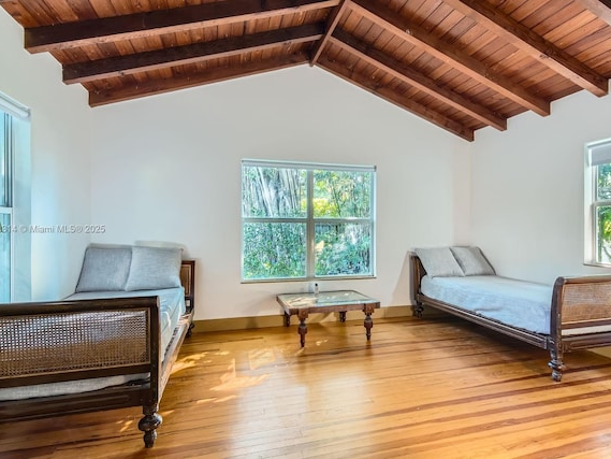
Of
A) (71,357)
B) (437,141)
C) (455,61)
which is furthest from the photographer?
(437,141)

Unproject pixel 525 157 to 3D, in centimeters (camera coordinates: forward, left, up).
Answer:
(386, -264, 86)

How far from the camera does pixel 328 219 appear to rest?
422cm

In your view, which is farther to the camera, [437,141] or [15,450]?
[437,141]

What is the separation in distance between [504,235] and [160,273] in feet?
13.5

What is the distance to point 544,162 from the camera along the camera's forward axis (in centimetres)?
362

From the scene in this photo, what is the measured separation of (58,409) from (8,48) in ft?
7.26

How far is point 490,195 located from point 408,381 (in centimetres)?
298

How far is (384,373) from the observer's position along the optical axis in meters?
2.70

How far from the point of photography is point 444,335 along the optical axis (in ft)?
12.0

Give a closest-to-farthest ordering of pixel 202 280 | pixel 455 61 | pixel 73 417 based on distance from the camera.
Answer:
pixel 73 417 → pixel 455 61 → pixel 202 280

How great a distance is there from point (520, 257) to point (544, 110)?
169 centimetres

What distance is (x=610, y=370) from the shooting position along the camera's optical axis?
272 cm

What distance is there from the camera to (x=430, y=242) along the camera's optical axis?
4513 mm

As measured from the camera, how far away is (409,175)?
14.6 feet

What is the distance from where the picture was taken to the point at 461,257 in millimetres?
4325

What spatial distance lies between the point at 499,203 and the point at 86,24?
4654 millimetres

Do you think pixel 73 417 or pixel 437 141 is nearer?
pixel 73 417

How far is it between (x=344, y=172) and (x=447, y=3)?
2.12 meters

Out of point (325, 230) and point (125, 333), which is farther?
point (325, 230)

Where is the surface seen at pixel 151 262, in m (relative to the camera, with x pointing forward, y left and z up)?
(3.37, 1.56, -0.34)

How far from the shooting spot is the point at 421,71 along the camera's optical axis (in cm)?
371

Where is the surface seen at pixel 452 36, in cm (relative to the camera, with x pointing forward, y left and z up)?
(301, -137, 180)
